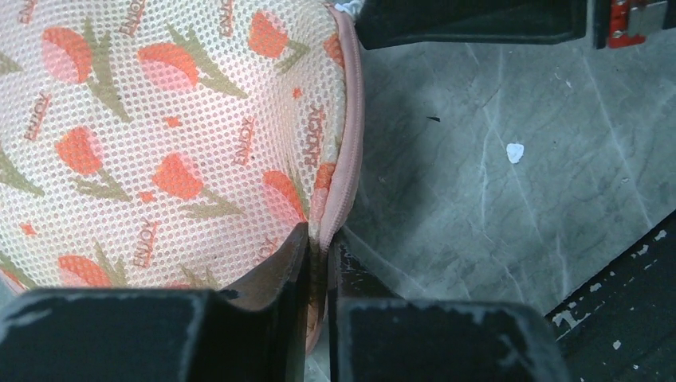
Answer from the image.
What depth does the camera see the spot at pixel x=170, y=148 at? 15.7 centimeters.
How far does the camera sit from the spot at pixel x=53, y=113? 15.4 centimeters.
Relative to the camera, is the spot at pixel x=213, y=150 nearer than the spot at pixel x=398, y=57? Yep.
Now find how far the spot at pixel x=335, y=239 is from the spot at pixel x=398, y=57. 11.3 centimeters.
